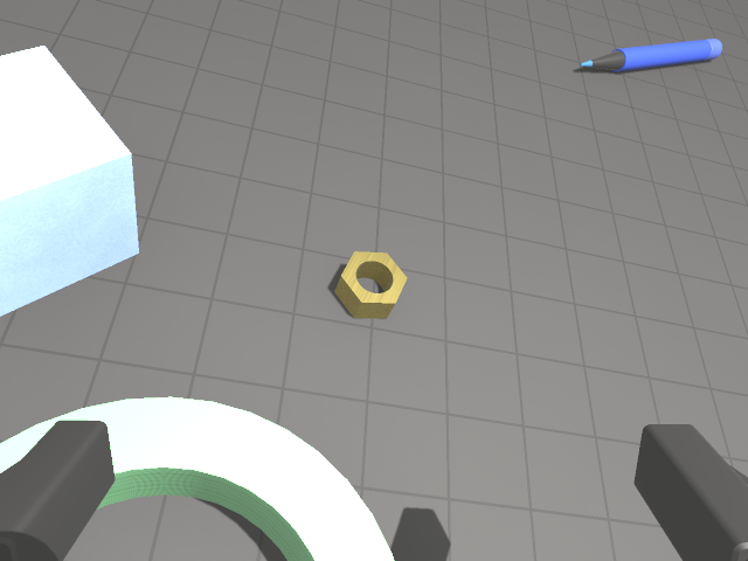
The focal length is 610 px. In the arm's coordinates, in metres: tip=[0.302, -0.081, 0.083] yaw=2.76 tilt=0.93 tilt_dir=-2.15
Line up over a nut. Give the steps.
Nut: at (376, 272)
Going straight down, the gripper lands at: (325, 509)
Error right in the picture: about 0.017 m
Error up in the picture: about 0.081 m
Picture right, in the arm's axes = (cos(yaw), sin(yaw)) = (cos(2.76), sin(2.76)) = (-0.928, 0.372)
Picture up, in the arm's axes = (-sin(yaw), cos(yaw)) = (-0.372, -0.928)
Move = error right * picture right + error up * picture up = 0.017 * (-0.928, 0.372) + 0.081 * (-0.372, -0.928) = (-0.046, -0.069) m
New position = tip + move = (0.302, -0.081) + (-0.046, -0.069) = (0.256, -0.150) m
Length of the move = sqrt((-0.046)^2 + (-0.069)^2) = 0.083 m
Lined up already (within 0.02 m)? 0.083 >= 0.02, so no
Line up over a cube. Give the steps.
Cube: at (57, 182)
Going straight down, the gripper lands at: (325, 509)
Error right in the picture: about -0.072 m
Error up in the picture: about 0.065 m
Picture right, in the arm's axes = (cos(yaw), sin(yaw)) = (cos(2.76), sin(2.76)) = (-0.928, 0.372)
Picture up, in the arm's axes = (-sin(yaw), cos(yaw)) = (-0.372, -0.928)
Move = error right * picture right + error up * picture up = -0.072 * (-0.928, 0.372) + 0.065 * (-0.372, -0.928) = (0.043, -0.087) m
New position = tip + move = (0.302, -0.081) + (0.043, -0.087) = (0.345, -0.168) m
Length of the move = sqrt(0.043^2 + (-0.087)^2) = 0.097 m
Lined up already (within 0.02 m)? 0.097 >= 0.02, so no
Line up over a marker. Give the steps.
Marker: at (657, 55)
Going straight down, the gripper lands at: (325, 509)
Error right in the picture: about 0.167 m
Error up in the picture: about 0.245 m
Picture right, in the arm's axes = (cos(yaw), sin(yaw)) = (cos(2.76), sin(2.76)) = (-0.928, 0.372)
Picture up, in the arm's axes = (-sin(yaw), cos(yaw)) = (-0.372, -0.928)
Move = error right * picture right + error up * picture up = 0.167 * (-0.928, 0.372) + 0.245 * (-0.372, -0.928) = (-0.246, -0.165) m
New position = tip + move = (0.302, -0.081) + (-0.246, -0.165) = (0.056, -0.246) m
Length of the move = sqrt((-0.246)^2 + (-0.165)^2) = 0.296 m
Lined up already (within 0.02 m)? 0.296 >= 0.02, so no
